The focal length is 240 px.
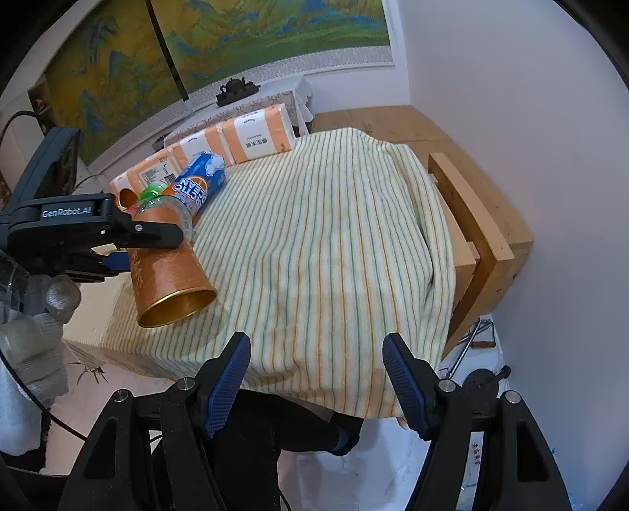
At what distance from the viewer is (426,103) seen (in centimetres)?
109.6

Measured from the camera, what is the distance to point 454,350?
0.797 metres

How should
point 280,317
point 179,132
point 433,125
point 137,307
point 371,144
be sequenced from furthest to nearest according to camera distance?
point 433,125
point 179,132
point 371,144
point 280,317
point 137,307

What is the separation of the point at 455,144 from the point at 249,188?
1075mm

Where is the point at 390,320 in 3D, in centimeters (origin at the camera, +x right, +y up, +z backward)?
(5.4, -3.5, -16.7)

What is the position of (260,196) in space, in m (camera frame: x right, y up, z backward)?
(-0.074, 0.104, -0.314)

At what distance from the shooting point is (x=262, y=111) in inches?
13.24

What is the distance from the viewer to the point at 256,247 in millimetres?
251

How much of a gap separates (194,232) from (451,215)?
33.2cm

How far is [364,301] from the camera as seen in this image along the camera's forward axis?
0.180 meters

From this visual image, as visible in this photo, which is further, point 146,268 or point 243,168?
point 243,168

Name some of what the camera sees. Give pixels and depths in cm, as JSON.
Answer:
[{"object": "cup", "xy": [170, 276], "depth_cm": 14.6}]

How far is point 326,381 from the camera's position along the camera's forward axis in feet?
0.530

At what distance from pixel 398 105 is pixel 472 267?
173.7 cm

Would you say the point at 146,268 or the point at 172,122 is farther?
the point at 172,122

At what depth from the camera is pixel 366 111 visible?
1358 mm

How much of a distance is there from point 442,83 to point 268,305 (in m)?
1.334

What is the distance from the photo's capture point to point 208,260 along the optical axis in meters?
0.257
